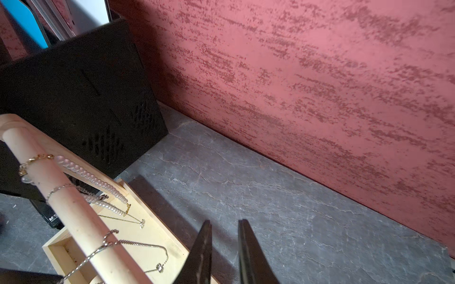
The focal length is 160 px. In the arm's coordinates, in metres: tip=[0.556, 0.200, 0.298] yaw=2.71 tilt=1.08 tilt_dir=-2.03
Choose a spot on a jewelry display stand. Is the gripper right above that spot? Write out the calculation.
Jewelry display stand: pixel (120, 263)
Where the gripper would land: (216, 251)
Gap right in the image: about -0.070 m
Gap up in the image: about -0.017 m
Image right, in the arm's axes = (cos(yaw), sin(yaw)) = (cos(2.71), sin(2.71)) = (-0.908, 0.418)
Image up, in the arm's axes = (-sin(yaw), cos(yaw)) = (-0.418, -0.908)
Move = gap right * image right + gap up * image up = -0.070 * (-0.908, 0.418) + (-0.017) * (-0.418, -0.908) = (0.071, -0.014) m
Goal = tip + move = (0.556, 0.200) + (0.071, -0.014) = (0.627, 0.186) m
Length of the move = sqrt(0.071^2 + (-0.014)^2) = 0.072 m
Lined up (within 0.02 m)? 0.072 >= 0.02, so no
